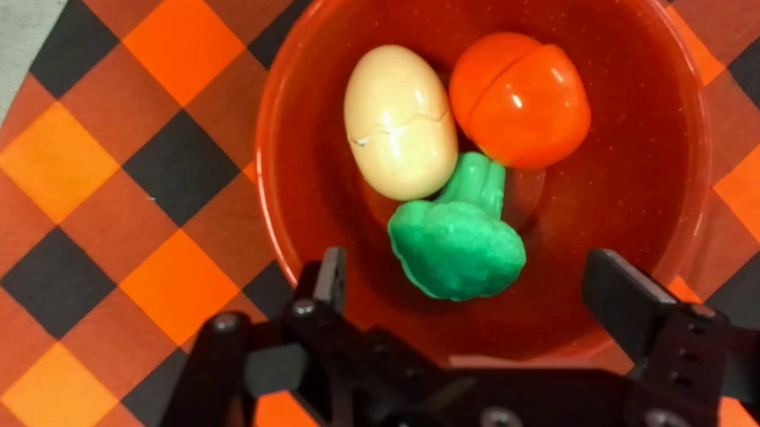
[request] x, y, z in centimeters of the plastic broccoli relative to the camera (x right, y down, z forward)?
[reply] (2.9, 1.4, 16.6)
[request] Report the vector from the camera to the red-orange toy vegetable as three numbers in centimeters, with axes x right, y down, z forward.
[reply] (5.2, -4.1, 15.7)
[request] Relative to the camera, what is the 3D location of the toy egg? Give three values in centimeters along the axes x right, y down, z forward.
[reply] (0.8, -3.5, 16.7)
